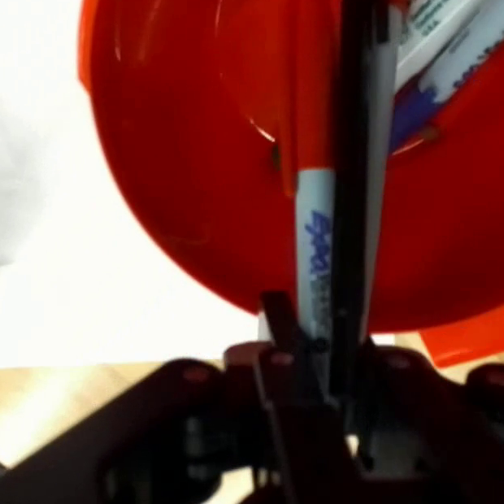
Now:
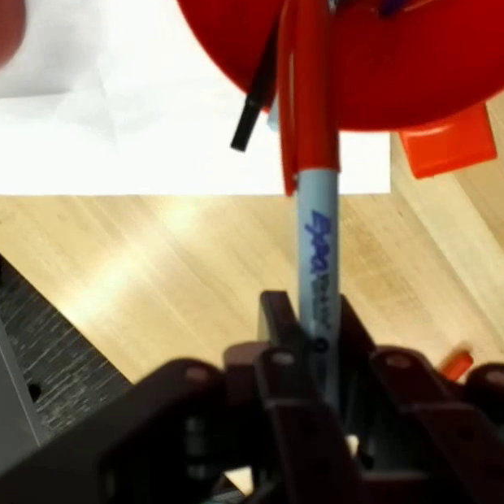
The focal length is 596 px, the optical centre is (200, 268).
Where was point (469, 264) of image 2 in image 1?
hidden
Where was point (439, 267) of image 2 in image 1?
hidden
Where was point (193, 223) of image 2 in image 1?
hidden
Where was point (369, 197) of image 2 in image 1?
hidden
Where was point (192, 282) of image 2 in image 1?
hidden
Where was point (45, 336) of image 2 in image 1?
hidden
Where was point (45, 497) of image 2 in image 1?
on the gripper
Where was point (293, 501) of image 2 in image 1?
on the gripper
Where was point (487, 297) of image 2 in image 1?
out of view
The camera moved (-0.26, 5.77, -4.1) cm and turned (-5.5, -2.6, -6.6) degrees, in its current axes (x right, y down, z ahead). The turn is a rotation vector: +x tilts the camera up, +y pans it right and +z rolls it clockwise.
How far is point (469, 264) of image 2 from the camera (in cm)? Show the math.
Match in image 1: hidden, so can't triangulate
Depth by eye ≈ 32.5 cm
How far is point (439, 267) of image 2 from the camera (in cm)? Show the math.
Match in image 1: hidden, so can't triangulate
Depth by eye ≈ 33.1 cm
